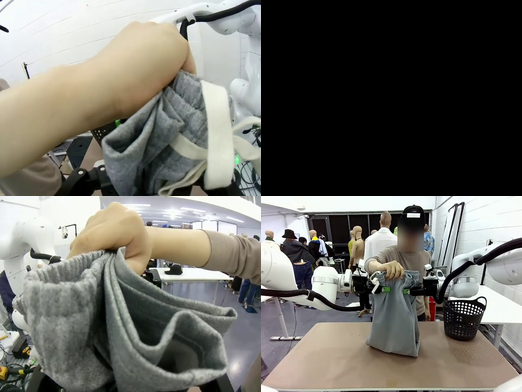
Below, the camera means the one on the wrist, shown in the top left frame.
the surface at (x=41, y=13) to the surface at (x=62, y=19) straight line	0.38 metres
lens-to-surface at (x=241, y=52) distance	1.37 metres
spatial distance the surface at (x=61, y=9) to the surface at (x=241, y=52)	2.28 metres
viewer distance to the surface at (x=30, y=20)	1.50 metres
